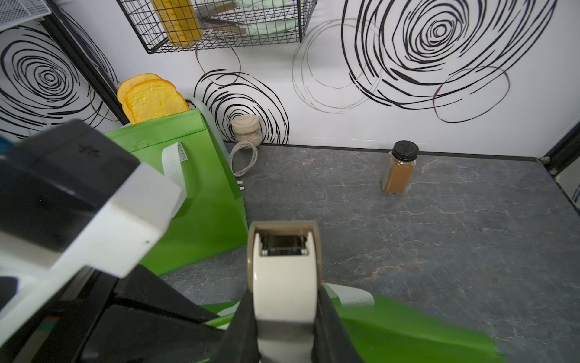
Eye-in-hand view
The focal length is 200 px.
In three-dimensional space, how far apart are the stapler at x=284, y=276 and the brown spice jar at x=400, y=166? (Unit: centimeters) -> ~39.0 cm
